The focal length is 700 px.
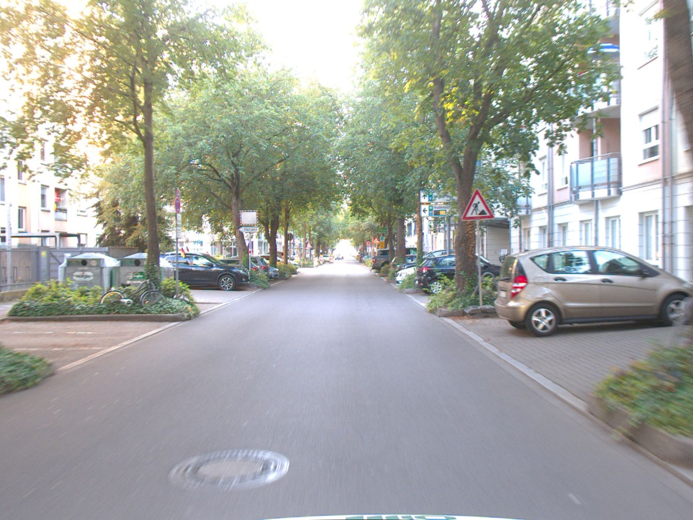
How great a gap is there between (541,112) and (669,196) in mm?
4288

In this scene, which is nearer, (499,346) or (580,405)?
(580,405)

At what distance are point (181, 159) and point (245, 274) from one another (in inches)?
236

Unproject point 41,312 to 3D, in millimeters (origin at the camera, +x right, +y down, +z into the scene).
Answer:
(-7718, 1270, 17903)

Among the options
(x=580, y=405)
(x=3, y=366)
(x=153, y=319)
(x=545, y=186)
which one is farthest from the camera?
(x=545, y=186)

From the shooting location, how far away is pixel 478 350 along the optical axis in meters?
11.7

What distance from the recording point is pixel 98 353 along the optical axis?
1228 cm

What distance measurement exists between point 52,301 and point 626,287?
1394cm

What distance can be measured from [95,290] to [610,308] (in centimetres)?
1275

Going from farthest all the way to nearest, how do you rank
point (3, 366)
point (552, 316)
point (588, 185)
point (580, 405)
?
point (588, 185), point (552, 316), point (3, 366), point (580, 405)

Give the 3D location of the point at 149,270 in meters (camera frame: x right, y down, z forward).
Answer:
(-5.24, 0.26, 18.71)

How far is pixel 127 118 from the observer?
1796 centimetres

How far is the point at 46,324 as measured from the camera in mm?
17362

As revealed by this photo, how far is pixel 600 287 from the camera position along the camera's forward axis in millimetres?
12941

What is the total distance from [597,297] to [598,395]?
6511mm

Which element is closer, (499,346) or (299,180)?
(499,346)

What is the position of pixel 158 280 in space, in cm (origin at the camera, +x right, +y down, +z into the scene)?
(-498, 52, 1873)

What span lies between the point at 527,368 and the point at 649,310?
406 cm

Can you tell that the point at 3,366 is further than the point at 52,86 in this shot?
No

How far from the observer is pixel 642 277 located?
12583mm

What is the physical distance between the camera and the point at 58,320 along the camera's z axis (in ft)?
57.8

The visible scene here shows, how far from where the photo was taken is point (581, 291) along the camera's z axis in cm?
1296

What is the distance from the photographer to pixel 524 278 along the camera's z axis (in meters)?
13.0
